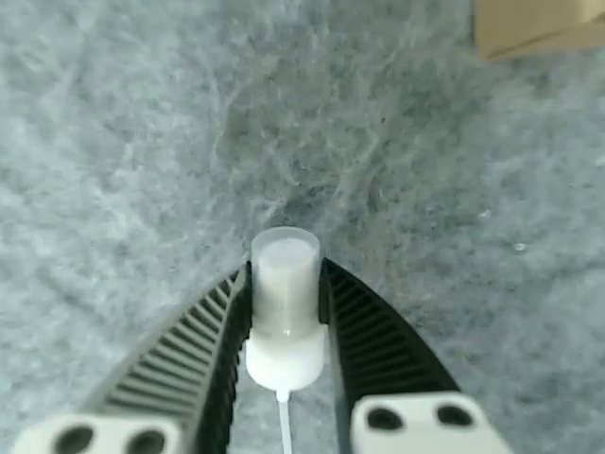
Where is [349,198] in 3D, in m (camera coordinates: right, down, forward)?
(0.015, -0.010, 0.134)

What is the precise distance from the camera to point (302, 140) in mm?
131

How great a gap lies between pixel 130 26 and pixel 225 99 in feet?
0.111

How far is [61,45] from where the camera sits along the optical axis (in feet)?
0.418

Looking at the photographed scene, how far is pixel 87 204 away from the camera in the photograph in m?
0.138

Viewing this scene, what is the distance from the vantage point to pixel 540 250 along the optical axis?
0.444ft

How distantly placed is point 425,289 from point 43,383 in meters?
0.140

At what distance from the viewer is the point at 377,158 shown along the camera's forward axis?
0.430 ft

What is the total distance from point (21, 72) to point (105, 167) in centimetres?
3.7

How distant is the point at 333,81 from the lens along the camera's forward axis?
0.415 feet

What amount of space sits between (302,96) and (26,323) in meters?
0.123

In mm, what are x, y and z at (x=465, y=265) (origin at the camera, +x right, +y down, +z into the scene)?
(53, 11, 138)

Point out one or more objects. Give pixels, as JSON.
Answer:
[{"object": "cardboard box", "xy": [539, 28]}]

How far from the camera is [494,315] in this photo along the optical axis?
0.142 metres

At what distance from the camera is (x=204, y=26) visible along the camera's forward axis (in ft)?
0.410
